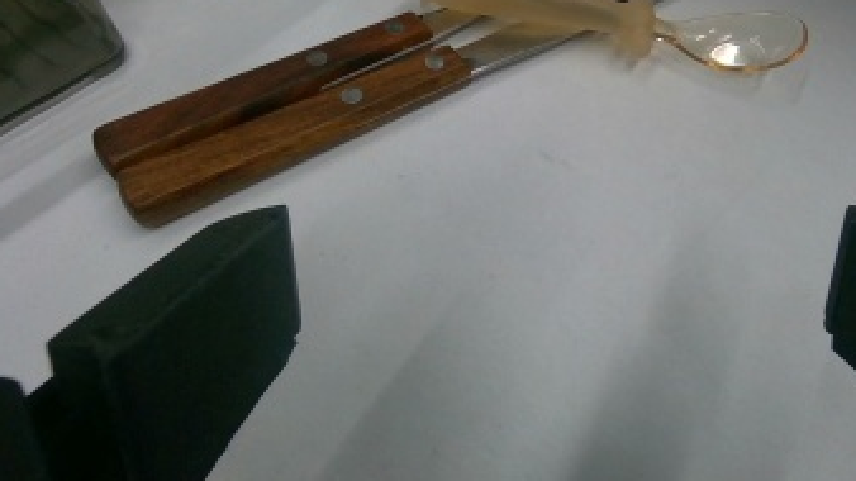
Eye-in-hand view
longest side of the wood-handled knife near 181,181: 135 mm
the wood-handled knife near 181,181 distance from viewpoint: 133 mm
